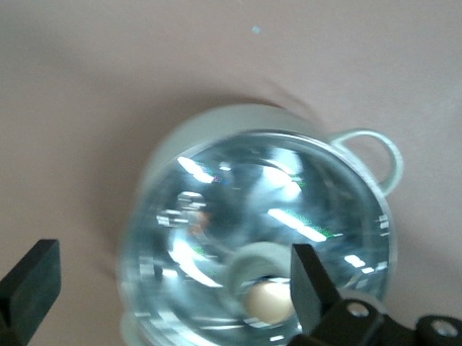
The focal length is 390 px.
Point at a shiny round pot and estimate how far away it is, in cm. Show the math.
Position in the image: (210, 204)
Edge pixels: (128, 229), (392, 229)
Size in pixels = 392 - 128 = 264 px
Actual size: about 22.8 cm
Depth = focal length * actual size / size in pixels = 390 * 22.8 / 264 = 33.7 cm
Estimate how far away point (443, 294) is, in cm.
50.3
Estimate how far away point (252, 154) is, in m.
0.347
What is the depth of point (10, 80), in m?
0.452
